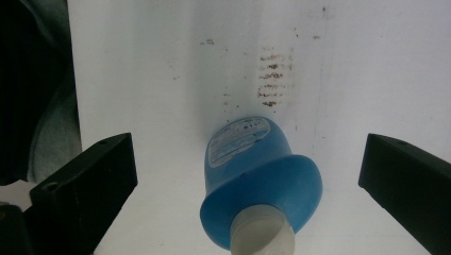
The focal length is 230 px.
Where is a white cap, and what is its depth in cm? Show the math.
Position in the image: (262, 234)
Edge pixels: (231, 229), (291, 229)
Span in pixels = 291 - 231 = 60 px
Actual span ≈ 3.0 cm
Distance from the camera = focal length * actual span / span in pixels = 230 * 3.0 / 60 = 11.5 cm
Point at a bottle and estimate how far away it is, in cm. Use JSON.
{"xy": [264, 184], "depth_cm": 13.7}
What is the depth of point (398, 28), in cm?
27.3
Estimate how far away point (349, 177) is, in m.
0.314
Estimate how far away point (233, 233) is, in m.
0.117
